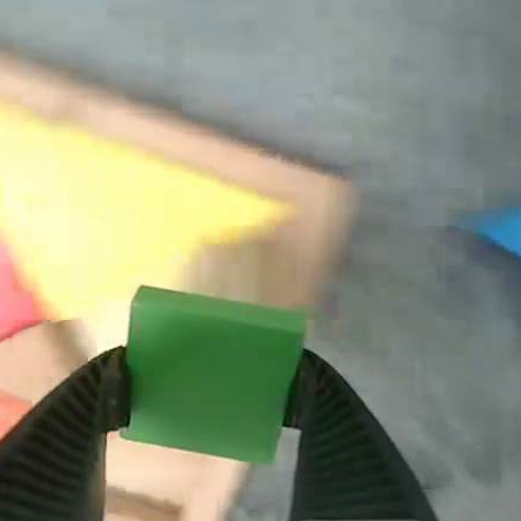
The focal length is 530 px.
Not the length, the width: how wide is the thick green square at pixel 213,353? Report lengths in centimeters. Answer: 3.6 centimeters.
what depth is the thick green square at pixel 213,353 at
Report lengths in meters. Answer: 0.114 meters.
